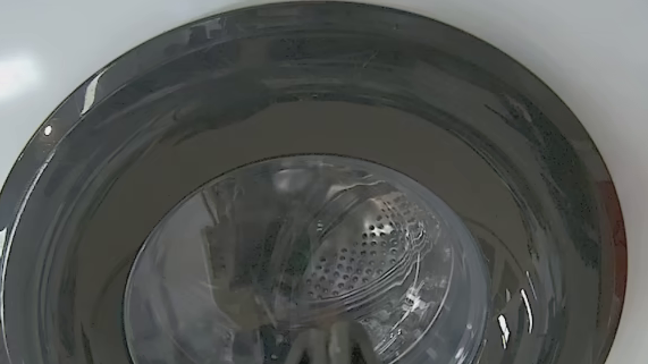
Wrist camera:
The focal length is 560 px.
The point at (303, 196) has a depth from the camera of 19 in.
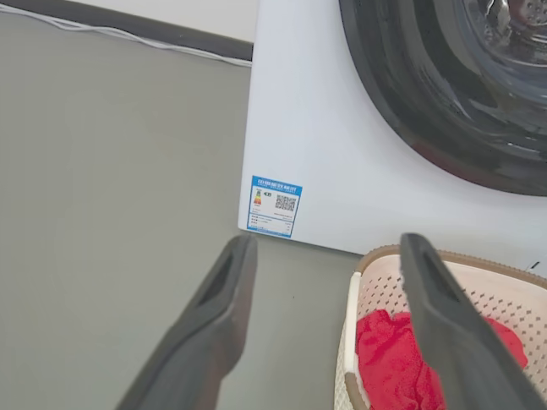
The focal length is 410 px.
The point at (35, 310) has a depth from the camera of 23 in.
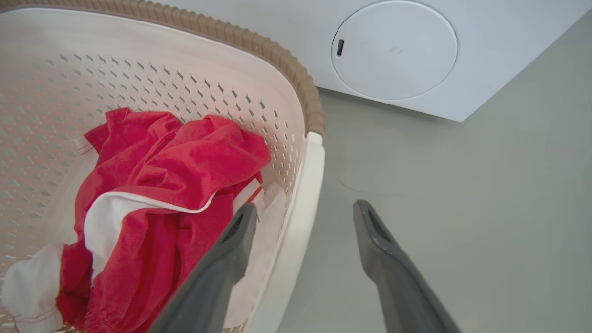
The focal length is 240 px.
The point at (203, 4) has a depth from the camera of 10 in.
